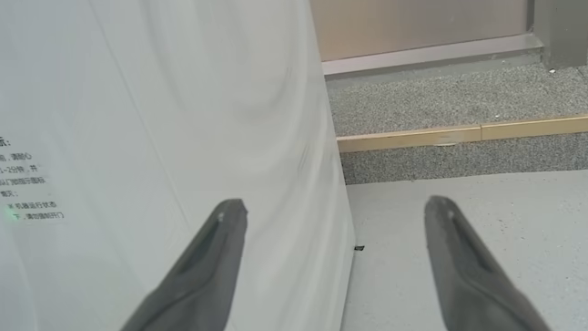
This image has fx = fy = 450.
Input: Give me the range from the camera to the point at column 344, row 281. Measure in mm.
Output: 701
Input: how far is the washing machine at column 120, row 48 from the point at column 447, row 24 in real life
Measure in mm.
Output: 987
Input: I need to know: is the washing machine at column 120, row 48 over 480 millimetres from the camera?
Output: nope
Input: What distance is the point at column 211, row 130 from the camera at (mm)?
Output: 328
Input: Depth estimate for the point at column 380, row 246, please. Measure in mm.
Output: 796
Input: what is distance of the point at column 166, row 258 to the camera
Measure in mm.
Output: 272
